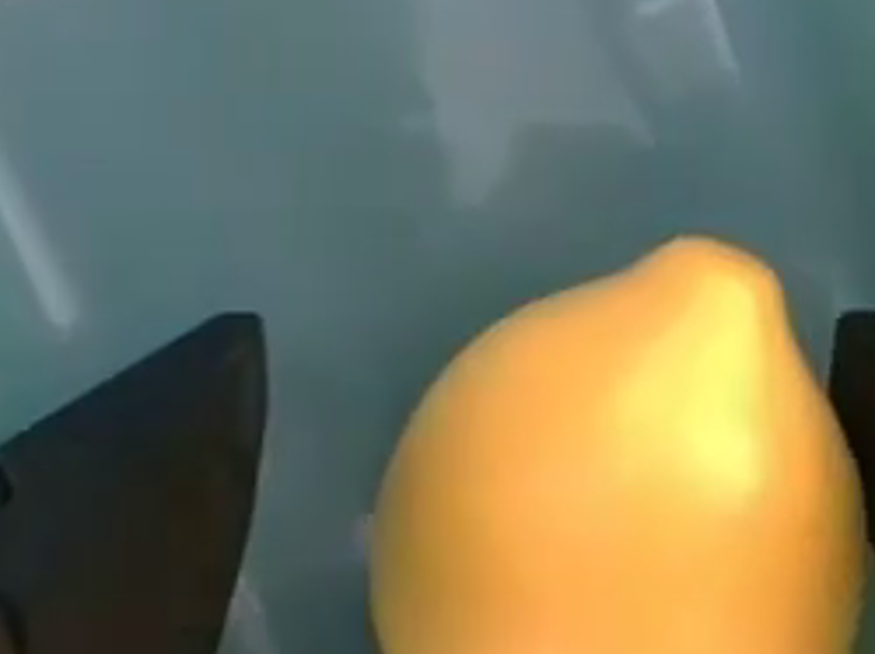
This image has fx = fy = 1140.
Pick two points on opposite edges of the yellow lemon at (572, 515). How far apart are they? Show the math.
Physical size: about 4.2 cm
Edge pixels: (376, 515), (859, 515)
Size in the image = 859 - 376 = 483 px
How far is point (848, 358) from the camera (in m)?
0.103
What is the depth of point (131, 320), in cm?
12.0
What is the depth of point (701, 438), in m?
0.091
